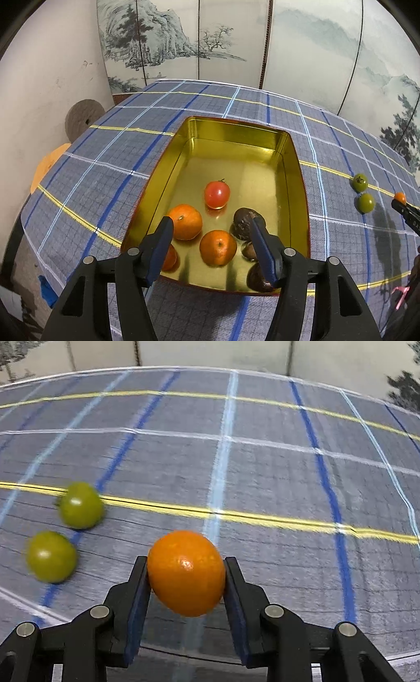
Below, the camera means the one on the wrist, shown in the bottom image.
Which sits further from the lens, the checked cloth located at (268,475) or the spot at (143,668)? The checked cloth located at (268,475).
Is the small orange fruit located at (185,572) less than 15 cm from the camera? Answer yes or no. Yes.
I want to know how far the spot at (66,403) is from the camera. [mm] 339 mm.
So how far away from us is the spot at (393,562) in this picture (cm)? 17.0 cm.
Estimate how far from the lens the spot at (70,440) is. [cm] 26.7 cm.
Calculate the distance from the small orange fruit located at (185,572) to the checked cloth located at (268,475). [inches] 6.2 in.
